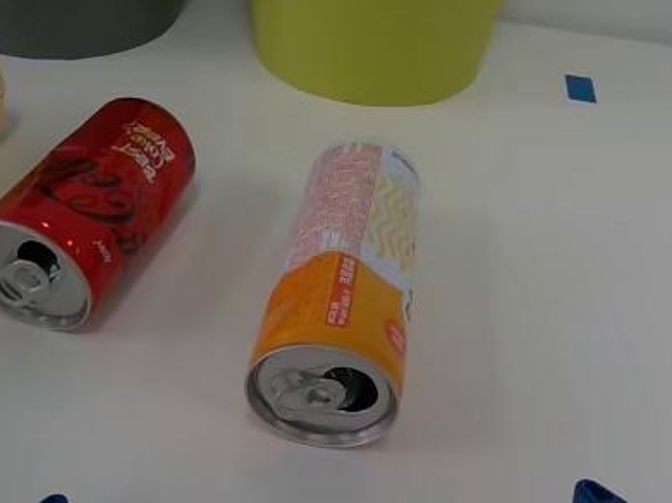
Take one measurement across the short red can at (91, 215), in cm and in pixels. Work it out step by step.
Real size: about 5.0 cm
Endpoints: (40, 165), (133, 257)
Size in pixels = sqrt((133 - 40)^2 + (257 - 165)^2) = 131 px
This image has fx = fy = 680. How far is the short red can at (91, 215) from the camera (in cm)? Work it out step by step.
Depth = focal length * real size / size in pixels = 680 * 5.0 / 131 = 26.0 cm
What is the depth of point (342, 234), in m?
0.248
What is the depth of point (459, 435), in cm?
25.3
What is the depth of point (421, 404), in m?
0.261
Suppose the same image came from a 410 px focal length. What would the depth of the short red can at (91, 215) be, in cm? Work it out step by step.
Depth = focal length * real size / size in pixels = 410 * 5.0 / 131 = 15.6 cm
